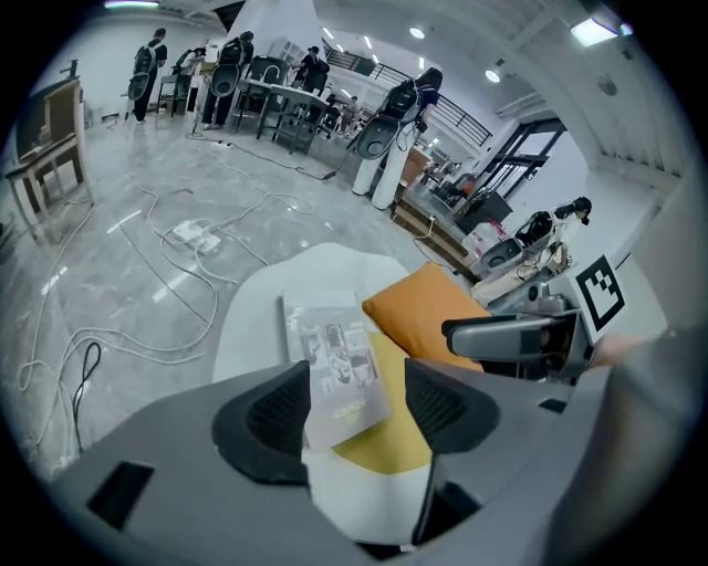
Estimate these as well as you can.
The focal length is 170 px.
Query: Estimate how far from the lens the book located at 339,371 is. I need it in centimetres. Roughly is fine.
Result: 26 centimeters.
Query: Ranking pixel 385,187 and pixel 366,339 by distance from the camera, which comes out farther?
Result: Pixel 385,187.
Query: Determine whether pixel 226,368 or pixel 200,252 is closer to the camera.
Result: Pixel 226,368.
Query: Could you estimate how far pixel 444,255 is from the camera in centimetres? Roughly is fine.
Result: 172 centimeters.
